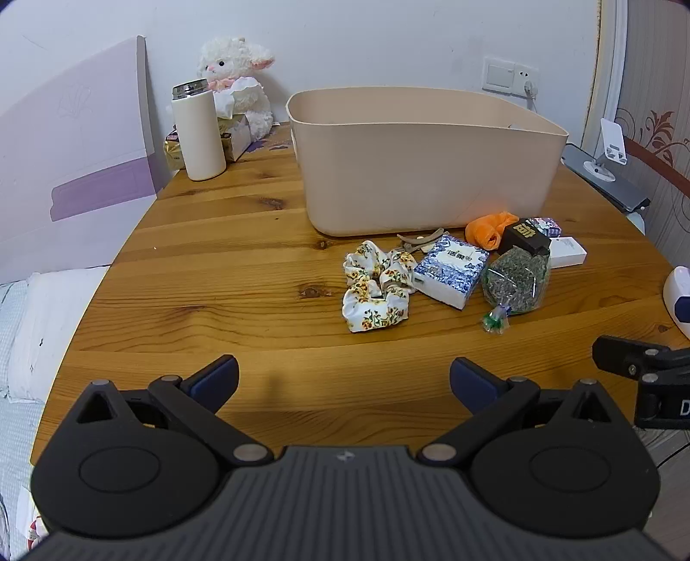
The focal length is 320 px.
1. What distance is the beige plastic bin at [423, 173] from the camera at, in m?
about 0.261 metres
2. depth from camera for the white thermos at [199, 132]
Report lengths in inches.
about 15.5 inches
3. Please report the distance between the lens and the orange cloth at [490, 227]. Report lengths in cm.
about 28.3 centimetres
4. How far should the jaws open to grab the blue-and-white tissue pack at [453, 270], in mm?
about 48 millimetres
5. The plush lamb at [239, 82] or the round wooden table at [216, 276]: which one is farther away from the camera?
the plush lamb
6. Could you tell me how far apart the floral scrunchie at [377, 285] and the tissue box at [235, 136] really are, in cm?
about 39.8 centimetres
